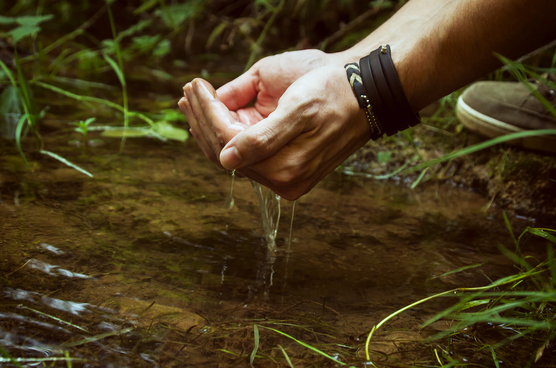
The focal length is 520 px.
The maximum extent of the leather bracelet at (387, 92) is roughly 2.5 in.
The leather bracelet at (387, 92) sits 15.3 in from the camera.
